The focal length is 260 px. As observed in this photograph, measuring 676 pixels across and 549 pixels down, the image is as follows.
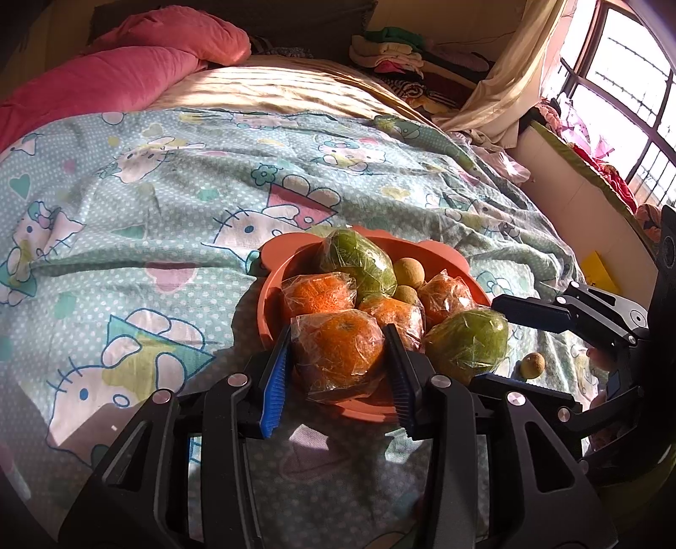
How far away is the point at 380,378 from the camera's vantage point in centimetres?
10.2

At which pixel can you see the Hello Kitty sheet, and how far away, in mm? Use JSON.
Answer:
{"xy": [148, 211], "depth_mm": 157}

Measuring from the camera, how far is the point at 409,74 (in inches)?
45.45

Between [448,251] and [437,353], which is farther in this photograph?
[448,251]

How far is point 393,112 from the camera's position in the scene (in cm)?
56.4

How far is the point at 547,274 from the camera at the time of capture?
245 millimetres

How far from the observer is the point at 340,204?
0.211 meters

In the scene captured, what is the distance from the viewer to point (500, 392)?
8.9cm

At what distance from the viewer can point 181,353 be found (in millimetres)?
114

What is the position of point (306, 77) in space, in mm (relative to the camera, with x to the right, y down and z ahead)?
(-101, -628, 673)

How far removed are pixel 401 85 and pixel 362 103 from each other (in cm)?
88.8

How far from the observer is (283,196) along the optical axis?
0.673 ft

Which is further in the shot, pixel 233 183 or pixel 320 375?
pixel 233 183

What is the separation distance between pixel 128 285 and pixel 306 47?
1845 mm

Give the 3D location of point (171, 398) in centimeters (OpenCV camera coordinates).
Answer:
(-5.3, 4.1, 6.3)

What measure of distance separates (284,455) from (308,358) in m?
0.052

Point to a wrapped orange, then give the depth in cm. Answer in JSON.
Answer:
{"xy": [338, 349], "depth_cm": 9.7}

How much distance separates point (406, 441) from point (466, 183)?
0.360 m

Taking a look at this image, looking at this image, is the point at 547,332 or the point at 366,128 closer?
the point at 547,332
